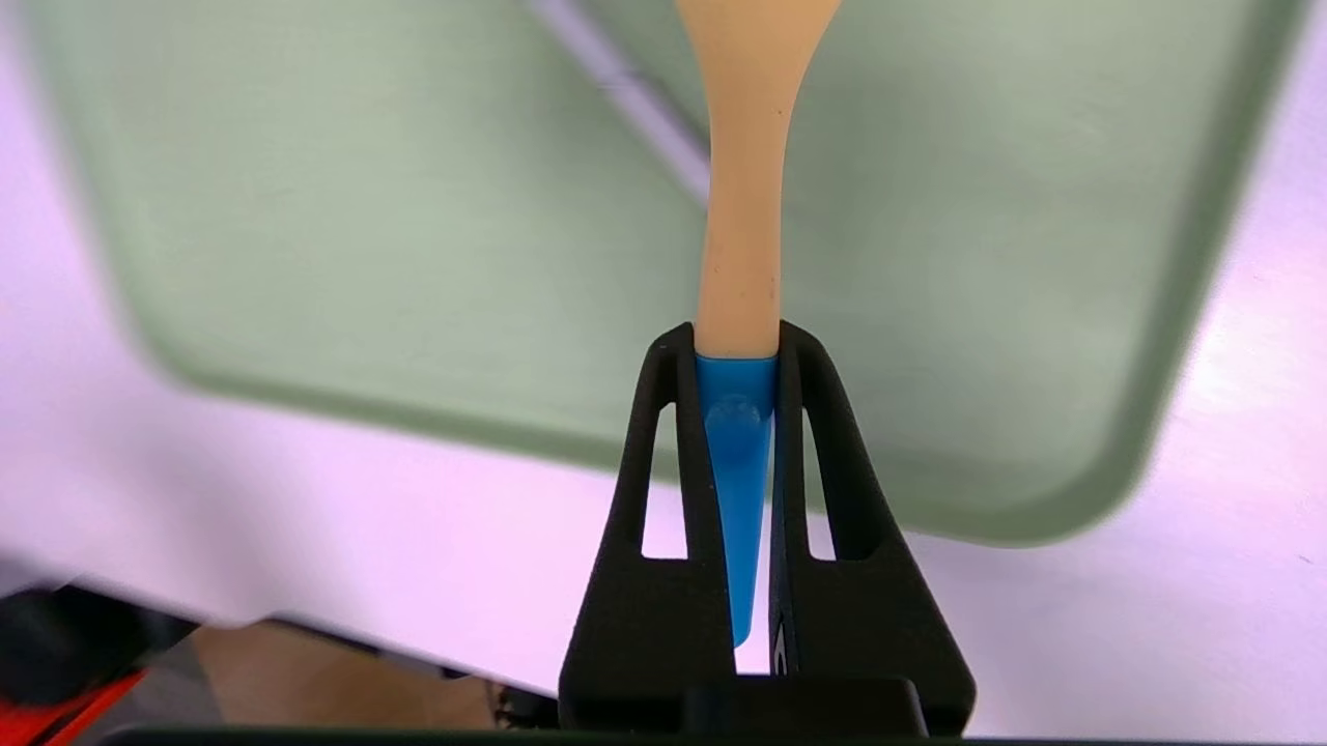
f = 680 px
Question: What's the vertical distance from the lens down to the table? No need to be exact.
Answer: ~200 mm

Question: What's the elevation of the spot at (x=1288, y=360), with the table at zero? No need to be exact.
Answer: ~0 mm

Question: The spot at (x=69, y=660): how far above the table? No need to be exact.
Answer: ~23 mm

